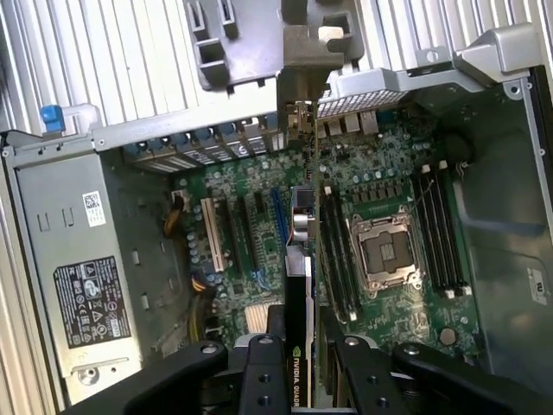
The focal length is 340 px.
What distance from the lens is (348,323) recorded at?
402 millimetres

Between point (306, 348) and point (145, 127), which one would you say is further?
point (145, 127)

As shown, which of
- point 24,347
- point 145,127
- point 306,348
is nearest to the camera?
point 306,348

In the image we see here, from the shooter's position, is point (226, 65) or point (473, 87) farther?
point (226, 65)

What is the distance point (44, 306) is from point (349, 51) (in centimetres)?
41.0

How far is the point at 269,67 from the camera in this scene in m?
0.418

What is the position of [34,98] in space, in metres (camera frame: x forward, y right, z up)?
(0.423, -0.304, 0.142)

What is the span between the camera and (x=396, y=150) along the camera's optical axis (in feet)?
1.309

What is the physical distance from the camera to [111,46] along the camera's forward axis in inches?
16.68

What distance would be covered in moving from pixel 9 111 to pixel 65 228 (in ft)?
0.893

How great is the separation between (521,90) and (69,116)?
35.4cm

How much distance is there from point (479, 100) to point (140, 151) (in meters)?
0.298

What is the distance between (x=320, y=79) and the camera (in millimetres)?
143

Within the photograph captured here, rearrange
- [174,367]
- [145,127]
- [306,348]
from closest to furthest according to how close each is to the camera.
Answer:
[174,367], [306,348], [145,127]

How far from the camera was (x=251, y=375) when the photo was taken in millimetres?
91

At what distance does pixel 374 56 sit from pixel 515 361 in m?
0.374

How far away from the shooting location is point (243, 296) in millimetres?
406

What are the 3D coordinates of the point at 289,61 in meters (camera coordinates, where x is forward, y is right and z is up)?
(0.136, 0.005, 0.060)

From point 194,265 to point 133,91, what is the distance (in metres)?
0.231

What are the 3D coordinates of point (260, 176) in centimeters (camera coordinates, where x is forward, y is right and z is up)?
(40.2, -1.9, 4.0)

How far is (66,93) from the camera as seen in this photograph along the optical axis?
1.389 feet

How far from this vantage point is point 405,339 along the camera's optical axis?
40.4 centimetres

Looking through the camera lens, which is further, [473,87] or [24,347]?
[24,347]
